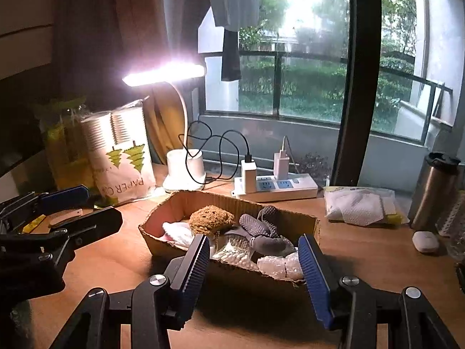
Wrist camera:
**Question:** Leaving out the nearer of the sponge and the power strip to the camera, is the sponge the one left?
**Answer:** no

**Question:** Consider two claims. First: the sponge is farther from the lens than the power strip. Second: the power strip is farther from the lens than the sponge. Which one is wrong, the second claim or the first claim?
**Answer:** the first claim

